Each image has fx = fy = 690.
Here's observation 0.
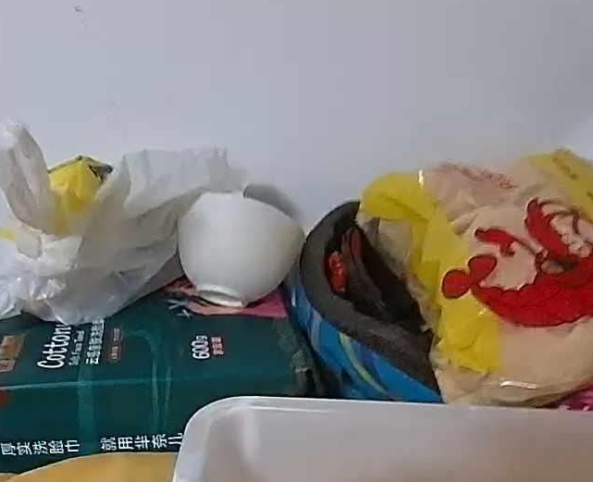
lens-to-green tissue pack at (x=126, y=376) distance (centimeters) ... 45
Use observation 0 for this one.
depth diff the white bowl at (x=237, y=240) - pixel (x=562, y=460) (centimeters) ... 17
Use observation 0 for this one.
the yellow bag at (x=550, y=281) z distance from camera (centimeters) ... 41
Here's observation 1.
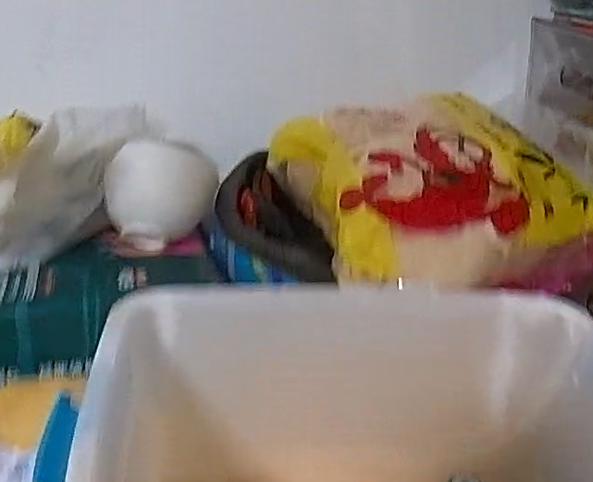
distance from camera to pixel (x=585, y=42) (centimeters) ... 58
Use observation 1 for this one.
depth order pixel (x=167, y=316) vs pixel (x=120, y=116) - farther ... pixel (x=120, y=116)
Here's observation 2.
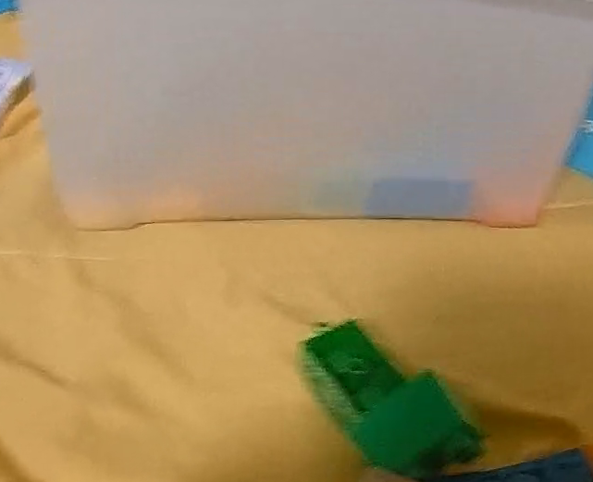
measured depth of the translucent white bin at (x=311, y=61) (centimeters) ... 27
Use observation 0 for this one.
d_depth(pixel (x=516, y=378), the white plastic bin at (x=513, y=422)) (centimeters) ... 8
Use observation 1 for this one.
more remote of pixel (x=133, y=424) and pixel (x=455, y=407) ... pixel (x=455, y=407)
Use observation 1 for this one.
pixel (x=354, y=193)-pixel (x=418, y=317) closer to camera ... pixel (x=418, y=317)
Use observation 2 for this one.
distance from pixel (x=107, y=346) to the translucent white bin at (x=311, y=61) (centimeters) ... 13
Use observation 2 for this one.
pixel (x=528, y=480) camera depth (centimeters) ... 19
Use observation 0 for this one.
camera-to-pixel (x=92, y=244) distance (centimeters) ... 46
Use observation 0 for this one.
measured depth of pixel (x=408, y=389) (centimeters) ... 47
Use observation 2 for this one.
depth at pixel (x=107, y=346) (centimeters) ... 24
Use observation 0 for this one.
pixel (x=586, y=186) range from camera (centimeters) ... 50
